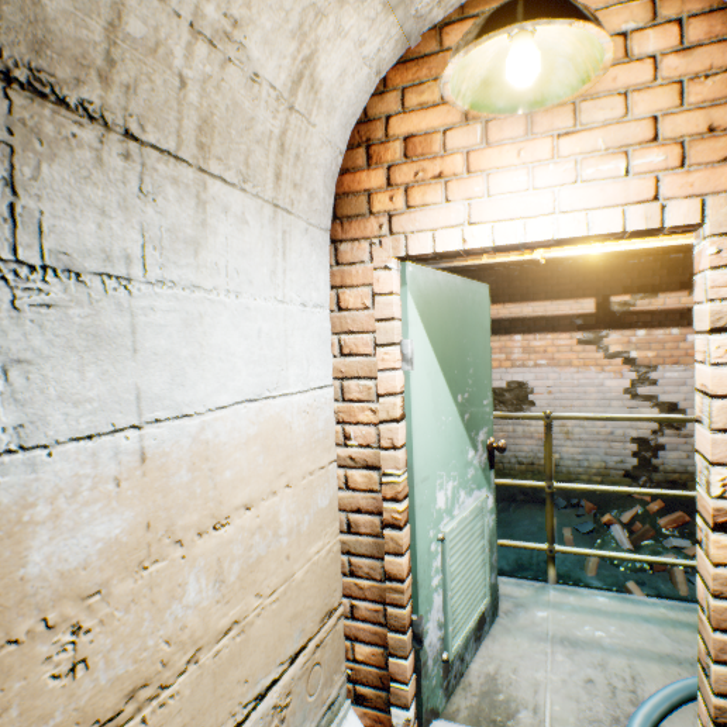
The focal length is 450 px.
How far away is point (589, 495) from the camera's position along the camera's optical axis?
19.2 ft

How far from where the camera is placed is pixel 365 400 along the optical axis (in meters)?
1.94

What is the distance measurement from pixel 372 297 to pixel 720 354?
125 centimetres

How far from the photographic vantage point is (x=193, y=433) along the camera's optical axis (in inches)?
49.4

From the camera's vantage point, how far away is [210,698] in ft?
4.24

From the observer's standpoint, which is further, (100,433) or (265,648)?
(265,648)

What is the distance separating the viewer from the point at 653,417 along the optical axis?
113 inches

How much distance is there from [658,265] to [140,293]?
19.4ft

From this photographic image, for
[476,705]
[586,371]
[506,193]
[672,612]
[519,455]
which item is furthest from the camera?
[519,455]

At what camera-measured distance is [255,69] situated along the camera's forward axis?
4.47 ft

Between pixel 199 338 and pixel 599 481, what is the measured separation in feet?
20.0

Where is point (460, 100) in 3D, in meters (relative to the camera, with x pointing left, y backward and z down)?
(-0.32, -1.45, -0.86)

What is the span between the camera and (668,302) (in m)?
5.35

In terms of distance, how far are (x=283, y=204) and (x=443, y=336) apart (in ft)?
3.21

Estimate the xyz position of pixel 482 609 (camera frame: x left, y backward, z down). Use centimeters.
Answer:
(-69, -253, 140)

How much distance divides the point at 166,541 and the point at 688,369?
621 cm

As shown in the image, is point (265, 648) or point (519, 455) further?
point (519, 455)

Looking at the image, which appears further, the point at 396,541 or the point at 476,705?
the point at 476,705

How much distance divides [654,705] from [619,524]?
12.8 ft

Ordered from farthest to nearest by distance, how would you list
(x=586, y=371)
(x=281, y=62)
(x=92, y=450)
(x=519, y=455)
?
1. (x=519, y=455)
2. (x=586, y=371)
3. (x=281, y=62)
4. (x=92, y=450)

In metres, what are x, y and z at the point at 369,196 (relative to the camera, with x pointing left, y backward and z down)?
(-0.03, -1.88, -0.70)

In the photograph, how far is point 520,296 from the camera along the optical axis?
601cm

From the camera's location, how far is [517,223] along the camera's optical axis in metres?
1.62
